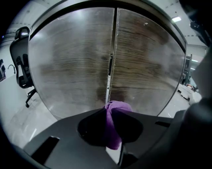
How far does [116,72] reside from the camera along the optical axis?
0.355ft

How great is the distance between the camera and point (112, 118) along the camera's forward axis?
0.305 feet

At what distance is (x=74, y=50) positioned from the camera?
8.1cm

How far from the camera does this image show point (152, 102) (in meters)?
0.16

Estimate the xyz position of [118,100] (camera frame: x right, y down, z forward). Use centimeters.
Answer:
(3.3, 4.9, 14.5)

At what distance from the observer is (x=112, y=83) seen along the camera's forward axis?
0.12 metres

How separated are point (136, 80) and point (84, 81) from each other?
12.9 centimetres

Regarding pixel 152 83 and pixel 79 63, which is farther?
pixel 152 83

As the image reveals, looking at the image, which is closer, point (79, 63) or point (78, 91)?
point (79, 63)

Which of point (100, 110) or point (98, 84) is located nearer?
point (100, 110)

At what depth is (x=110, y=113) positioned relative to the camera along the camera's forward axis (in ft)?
0.32

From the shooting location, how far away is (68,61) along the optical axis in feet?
0.30

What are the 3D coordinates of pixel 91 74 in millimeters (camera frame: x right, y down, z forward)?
(-35, -21, 107)

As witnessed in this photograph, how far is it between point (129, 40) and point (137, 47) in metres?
0.02

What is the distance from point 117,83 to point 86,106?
0.13 meters

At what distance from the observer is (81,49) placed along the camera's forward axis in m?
0.08

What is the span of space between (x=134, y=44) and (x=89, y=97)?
0.557 feet
